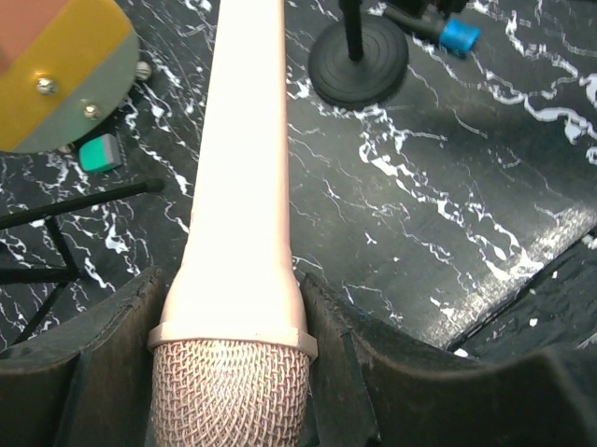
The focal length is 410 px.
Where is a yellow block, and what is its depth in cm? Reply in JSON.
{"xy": [90, 27], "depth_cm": 42.7}
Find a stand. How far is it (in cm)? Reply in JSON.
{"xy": [360, 49], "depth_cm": 43.8}
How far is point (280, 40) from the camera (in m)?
0.17
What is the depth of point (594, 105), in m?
0.40
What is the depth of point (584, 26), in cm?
40.4
